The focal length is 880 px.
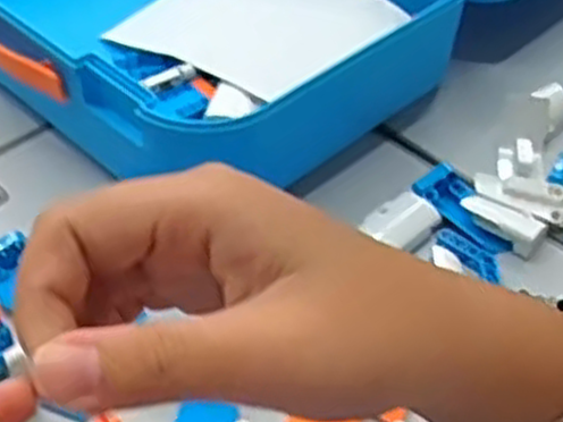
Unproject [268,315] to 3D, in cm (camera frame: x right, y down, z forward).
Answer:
(-0.3, 2.3, 19.4)

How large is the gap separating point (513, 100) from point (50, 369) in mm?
502

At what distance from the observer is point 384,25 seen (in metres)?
0.66

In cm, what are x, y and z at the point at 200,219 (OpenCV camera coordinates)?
(-1.9, 0.2, 20.8)

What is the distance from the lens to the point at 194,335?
19.1 centimetres

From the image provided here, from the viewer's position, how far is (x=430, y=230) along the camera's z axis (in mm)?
552

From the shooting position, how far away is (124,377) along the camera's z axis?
0.620 ft

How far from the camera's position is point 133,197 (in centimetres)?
20.8

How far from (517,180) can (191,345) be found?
17.34 inches

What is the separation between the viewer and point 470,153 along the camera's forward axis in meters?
0.62

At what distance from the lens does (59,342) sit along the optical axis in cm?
19.2

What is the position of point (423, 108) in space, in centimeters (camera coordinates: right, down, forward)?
(10.5, -7.6, 65.3)

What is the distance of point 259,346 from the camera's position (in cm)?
19.3

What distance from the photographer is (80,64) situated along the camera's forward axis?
0.52 m
